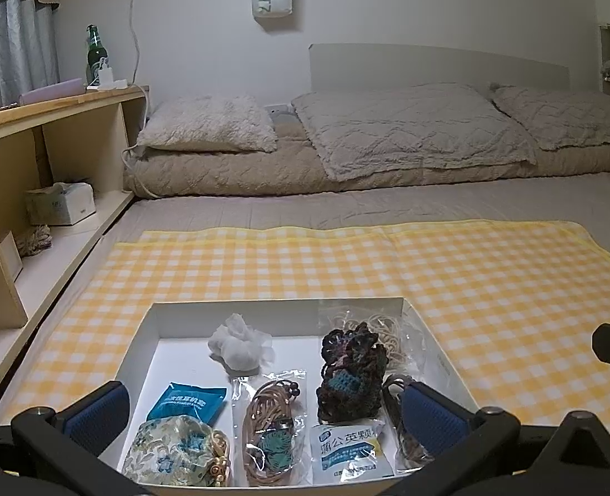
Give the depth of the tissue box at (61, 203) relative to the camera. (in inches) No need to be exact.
32in
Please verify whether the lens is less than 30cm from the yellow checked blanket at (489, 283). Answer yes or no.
no
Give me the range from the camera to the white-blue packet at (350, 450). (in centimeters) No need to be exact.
30cm
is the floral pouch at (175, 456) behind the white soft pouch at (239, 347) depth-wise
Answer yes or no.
no
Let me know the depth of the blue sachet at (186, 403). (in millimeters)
352mm
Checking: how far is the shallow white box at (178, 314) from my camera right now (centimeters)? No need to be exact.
48cm
